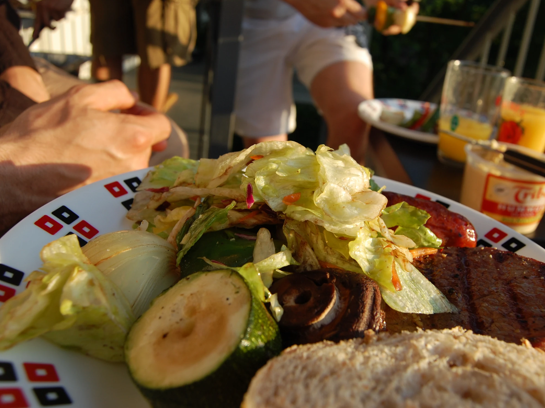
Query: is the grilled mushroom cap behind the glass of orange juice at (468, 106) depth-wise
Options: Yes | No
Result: No
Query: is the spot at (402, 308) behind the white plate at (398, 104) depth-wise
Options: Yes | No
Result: No
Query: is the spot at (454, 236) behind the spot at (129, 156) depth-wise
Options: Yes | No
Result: No
